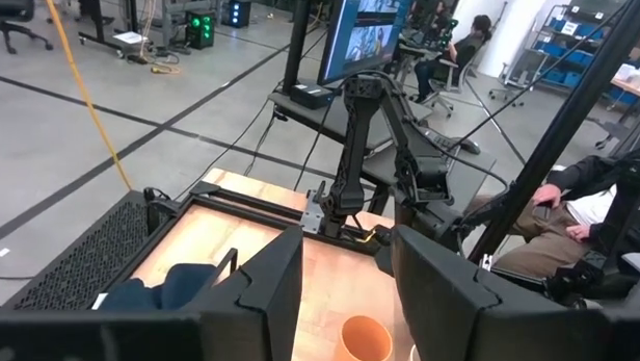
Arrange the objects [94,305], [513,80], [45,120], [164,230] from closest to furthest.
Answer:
[94,305] → [164,230] → [45,120] → [513,80]

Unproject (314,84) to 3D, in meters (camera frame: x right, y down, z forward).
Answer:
(-0.022, -0.361, 1.276)

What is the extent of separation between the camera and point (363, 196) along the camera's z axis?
80.7 centimetres

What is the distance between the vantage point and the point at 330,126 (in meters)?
1.14

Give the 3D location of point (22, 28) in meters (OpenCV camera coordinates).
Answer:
(-3.153, -1.606, 3.531)

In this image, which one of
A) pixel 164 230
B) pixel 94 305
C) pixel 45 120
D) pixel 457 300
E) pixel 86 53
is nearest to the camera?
pixel 457 300

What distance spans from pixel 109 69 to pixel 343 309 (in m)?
4.16

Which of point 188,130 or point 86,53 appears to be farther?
point 86,53

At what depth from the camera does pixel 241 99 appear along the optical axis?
150.61 inches

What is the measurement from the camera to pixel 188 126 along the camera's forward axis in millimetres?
3055

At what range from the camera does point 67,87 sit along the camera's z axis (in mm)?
3111

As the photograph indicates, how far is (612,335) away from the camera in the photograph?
0.04 m

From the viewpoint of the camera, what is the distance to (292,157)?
3.00 metres

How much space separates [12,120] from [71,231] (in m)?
1.42

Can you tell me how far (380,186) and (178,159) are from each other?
1985 mm

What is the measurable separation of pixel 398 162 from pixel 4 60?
438.8 cm

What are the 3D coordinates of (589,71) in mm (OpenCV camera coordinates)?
(477, -193, 593)

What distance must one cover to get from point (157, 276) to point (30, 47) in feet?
14.75

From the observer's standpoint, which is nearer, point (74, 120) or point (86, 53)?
point (74, 120)

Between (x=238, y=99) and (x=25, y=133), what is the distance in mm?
1938

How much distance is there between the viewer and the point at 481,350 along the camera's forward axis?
2.30 inches

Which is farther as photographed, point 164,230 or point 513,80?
point 513,80

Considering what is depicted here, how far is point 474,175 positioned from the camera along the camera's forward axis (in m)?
1.26
